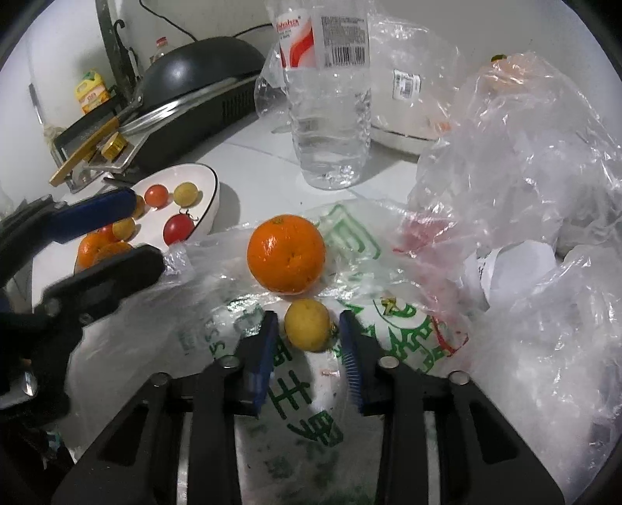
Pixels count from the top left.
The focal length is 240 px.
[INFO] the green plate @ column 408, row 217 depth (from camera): No green plate visible.
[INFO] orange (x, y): column 286, row 253
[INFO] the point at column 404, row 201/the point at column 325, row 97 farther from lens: The point at column 404, row 201.
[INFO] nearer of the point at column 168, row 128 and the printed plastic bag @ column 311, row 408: The printed plastic bag @ column 311, row 408.
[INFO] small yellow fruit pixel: column 307, row 324
